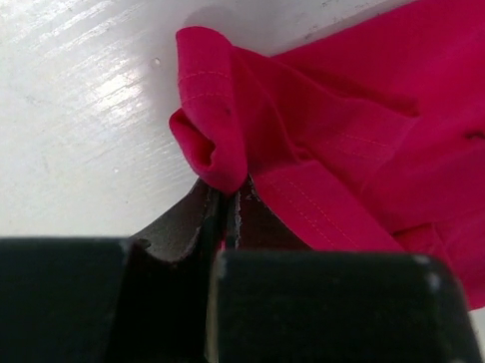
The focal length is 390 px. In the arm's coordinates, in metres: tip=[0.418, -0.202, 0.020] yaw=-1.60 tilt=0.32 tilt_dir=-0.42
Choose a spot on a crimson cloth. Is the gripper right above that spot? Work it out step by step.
Crimson cloth: pixel (408, 131)
Spot straight below the gripper: (229, 164)
Offset right in the picture ≈ 0.067 m
Offset up in the picture ≈ 0.015 m
Picture right, in the arm's axes = (cos(yaw), sin(yaw)) = (cos(-1.60), sin(-1.60)) = (-0.029, -1.000)
Picture up, in the arm's axes = (-sin(yaw), cos(yaw)) = (1.000, -0.029)
Move = offset right × picture right + offset up × picture up = 0.067 × (-0.029, -1.000) + 0.015 × (1.000, -0.029) = (0.013, -0.067) m
Target = tip + move = (0.418, -0.202) + (0.013, -0.067) = (0.431, -0.269) m
Distance to move = √(0.013² + (-0.067)²) = 0.068 m
Lined up (within 0.02 m)? 0.068 ≥ 0.02, so no
